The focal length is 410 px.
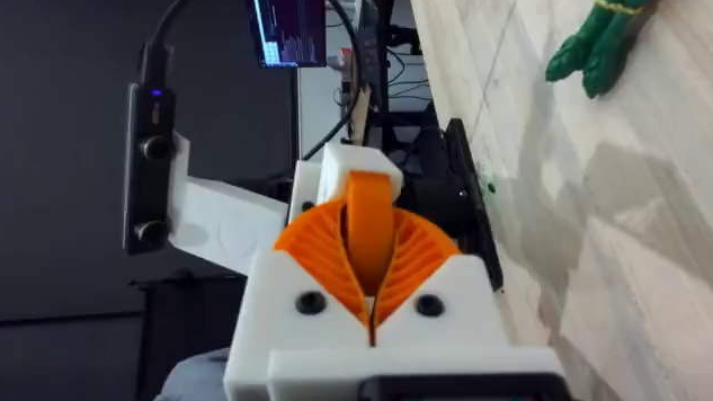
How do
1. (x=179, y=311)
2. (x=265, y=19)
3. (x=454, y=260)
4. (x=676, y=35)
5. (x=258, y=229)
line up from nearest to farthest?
(x=454, y=260) < (x=676, y=35) < (x=258, y=229) < (x=179, y=311) < (x=265, y=19)

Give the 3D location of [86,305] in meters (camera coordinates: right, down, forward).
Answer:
(-1.729, 0.674, 2.662)

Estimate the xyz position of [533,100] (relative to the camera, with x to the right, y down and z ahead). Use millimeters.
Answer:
(138, -78, 319)

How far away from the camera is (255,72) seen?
9.535 ft

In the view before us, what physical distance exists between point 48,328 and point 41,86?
1.573 metres

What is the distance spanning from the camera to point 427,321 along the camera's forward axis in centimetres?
13.3

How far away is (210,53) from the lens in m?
2.886

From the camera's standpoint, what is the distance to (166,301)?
5.449 ft

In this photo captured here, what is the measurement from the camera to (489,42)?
39.1cm

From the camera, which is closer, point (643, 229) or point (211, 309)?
point (643, 229)

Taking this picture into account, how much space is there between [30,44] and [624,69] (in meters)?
3.368

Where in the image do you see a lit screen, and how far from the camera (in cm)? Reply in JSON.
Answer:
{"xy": [291, 28], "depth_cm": 208.2}

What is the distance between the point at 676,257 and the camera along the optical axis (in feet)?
0.653

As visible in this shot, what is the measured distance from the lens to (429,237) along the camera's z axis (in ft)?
0.564

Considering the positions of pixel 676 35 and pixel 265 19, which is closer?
pixel 676 35

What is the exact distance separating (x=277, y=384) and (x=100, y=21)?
3252 mm

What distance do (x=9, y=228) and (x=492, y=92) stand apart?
10.509 ft

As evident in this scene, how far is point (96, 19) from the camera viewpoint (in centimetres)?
265.0
